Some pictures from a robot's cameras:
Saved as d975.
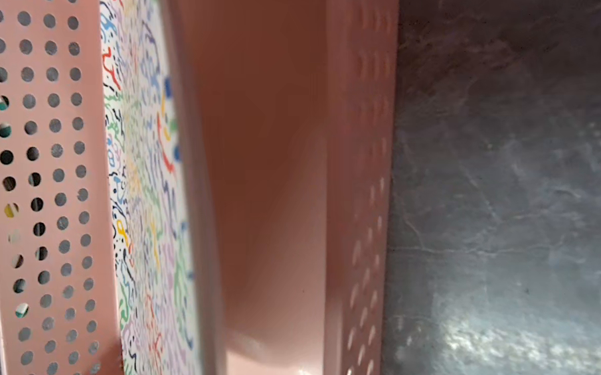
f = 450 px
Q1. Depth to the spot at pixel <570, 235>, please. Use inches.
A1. 7.2

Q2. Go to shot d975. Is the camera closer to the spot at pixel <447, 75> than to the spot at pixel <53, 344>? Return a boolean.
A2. True

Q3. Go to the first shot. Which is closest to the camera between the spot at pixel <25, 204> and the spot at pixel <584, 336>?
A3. spot at pixel <584, 336>

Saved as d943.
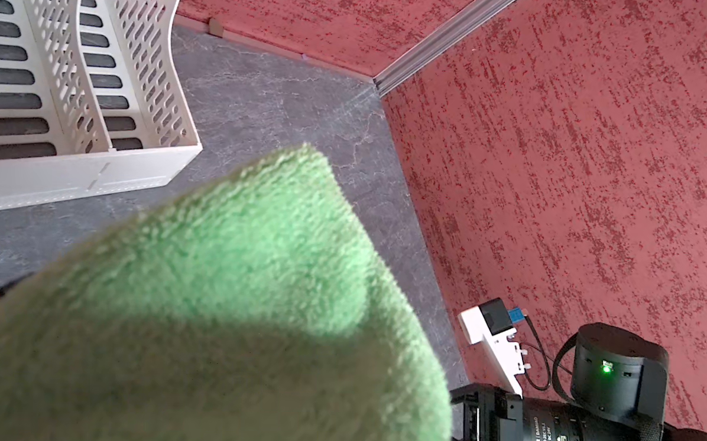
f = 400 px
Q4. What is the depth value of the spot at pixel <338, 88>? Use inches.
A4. 29.2

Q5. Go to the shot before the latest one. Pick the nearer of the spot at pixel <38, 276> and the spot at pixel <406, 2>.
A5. spot at pixel <406, 2>

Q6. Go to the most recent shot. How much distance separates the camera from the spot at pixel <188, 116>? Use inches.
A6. 15.1

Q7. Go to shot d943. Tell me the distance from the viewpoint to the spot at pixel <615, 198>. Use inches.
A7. 25.6

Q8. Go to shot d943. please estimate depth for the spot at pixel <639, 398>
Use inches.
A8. 13.8

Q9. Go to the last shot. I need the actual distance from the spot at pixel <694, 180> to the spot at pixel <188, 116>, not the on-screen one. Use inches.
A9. 27.3

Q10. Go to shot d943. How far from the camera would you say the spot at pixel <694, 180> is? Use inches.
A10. 23.0

